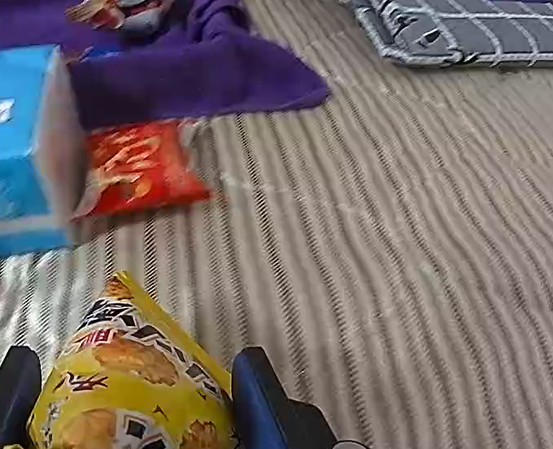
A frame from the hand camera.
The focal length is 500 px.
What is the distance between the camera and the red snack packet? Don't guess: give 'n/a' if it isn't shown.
Approx. 197 millimetres.
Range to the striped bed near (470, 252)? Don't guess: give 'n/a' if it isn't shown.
Approx. 204 millimetres.
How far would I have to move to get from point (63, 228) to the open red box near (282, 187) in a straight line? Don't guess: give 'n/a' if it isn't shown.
n/a
